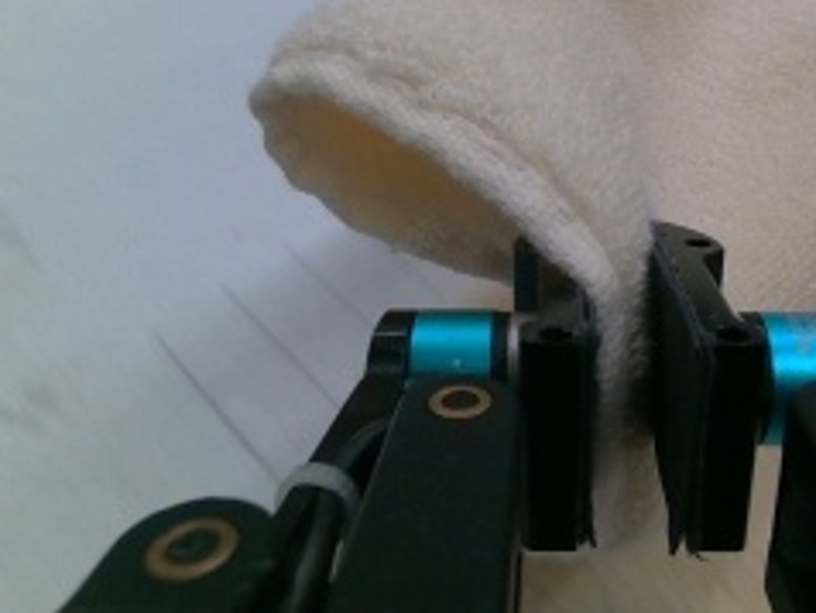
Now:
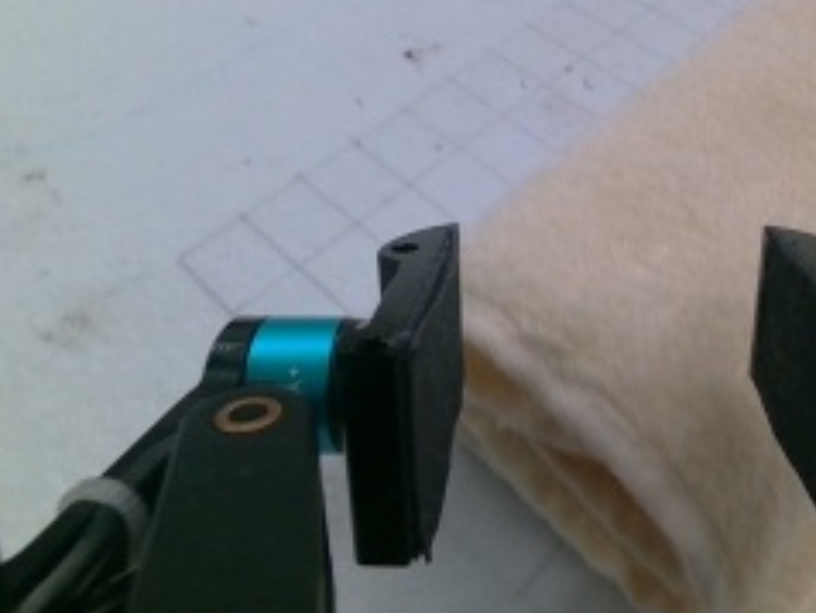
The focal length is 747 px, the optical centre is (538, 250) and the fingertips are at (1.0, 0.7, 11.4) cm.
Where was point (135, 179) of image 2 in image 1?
[115, 244]
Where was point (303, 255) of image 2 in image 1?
[283, 330]
